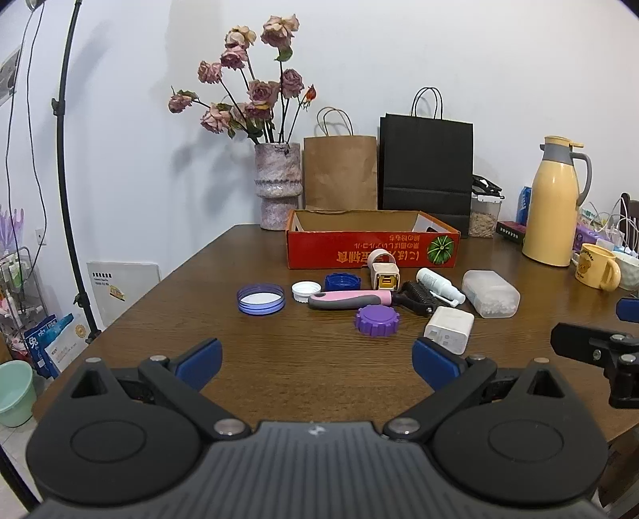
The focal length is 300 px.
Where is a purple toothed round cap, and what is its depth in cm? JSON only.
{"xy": [374, 319], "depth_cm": 34.3}
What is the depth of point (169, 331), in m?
0.34
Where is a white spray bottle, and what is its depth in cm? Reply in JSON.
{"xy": [440, 287], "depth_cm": 42.1}
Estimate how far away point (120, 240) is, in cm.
99.3
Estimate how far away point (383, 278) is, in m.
0.45
